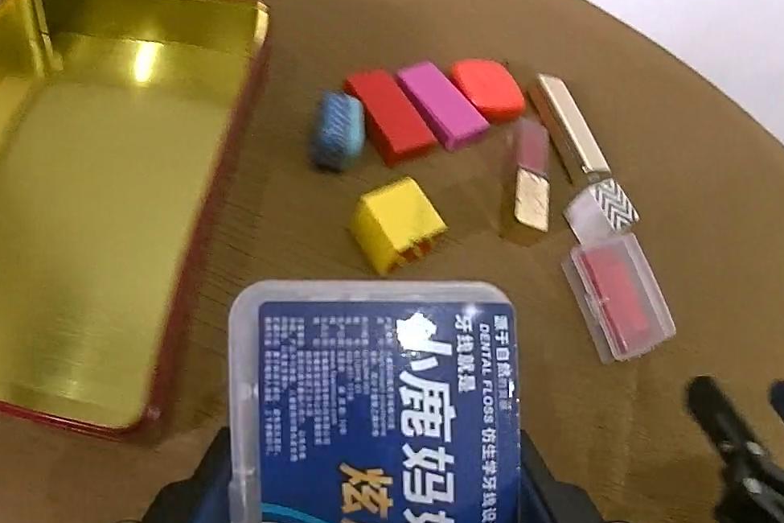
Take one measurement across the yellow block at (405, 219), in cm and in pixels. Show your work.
Physical size ≈ 4.1 cm
Edges: (357, 244), (432, 206)
Size in the image = √((432 − 357)² + (244 − 206)²) = 84 px
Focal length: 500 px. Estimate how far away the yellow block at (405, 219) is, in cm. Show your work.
Depth = focal length × physical size / size in the image = 500 × 4.1 / 84 = 24.4 cm
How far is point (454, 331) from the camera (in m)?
0.103
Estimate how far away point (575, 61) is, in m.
0.351
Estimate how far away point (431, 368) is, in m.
0.101
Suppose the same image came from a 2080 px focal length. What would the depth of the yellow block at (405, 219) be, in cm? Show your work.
Depth = focal length × physical size / size in the image = 2080 × 4.1 / 84 = 101.5 cm
